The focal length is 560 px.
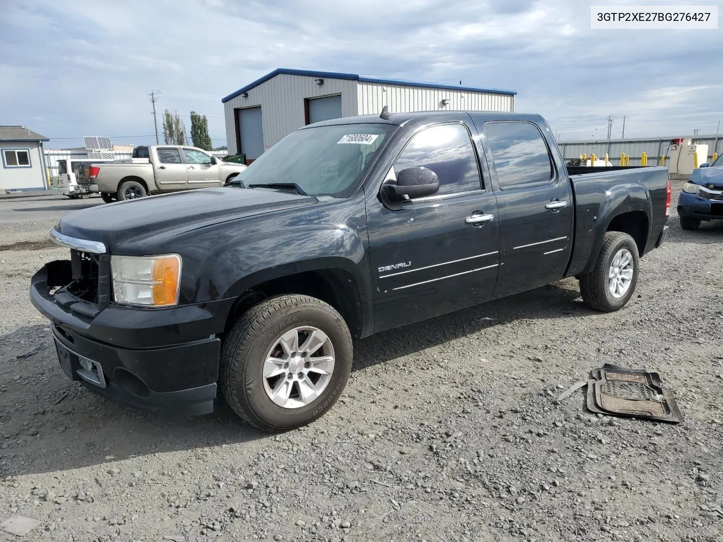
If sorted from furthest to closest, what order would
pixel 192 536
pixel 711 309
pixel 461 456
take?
pixel 711 309, pixel 461 456, pixel 192 536

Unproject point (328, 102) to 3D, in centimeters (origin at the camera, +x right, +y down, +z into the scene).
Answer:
(-132, -674, 2220)

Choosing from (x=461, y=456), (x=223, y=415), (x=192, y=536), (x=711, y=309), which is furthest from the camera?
(x=711, y=309)

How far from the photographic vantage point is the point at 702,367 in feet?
13.3

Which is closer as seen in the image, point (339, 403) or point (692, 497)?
point (692, 497)

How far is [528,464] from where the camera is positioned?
2.87m

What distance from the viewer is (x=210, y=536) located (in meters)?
2.43

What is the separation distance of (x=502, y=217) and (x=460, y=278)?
0.61 meters

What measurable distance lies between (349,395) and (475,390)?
2.81 ft

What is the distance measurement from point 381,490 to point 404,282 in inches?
55.0

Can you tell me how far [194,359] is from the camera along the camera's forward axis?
9.39ft

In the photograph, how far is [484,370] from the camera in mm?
4094

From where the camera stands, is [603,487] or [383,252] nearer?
[603,487]

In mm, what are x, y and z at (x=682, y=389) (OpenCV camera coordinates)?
(2139, 790, 3707)

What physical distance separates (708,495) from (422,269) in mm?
1974

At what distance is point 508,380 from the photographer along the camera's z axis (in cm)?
391

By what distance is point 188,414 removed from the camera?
2943mm

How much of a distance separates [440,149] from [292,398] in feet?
6.63

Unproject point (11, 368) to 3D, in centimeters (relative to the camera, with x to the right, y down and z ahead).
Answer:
(-264, 74, 420)

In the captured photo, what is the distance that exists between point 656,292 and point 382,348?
3456mm

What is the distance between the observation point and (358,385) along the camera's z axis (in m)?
3.91

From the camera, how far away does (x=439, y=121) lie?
4035 mm

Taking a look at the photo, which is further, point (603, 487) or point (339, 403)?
point (339, 403)
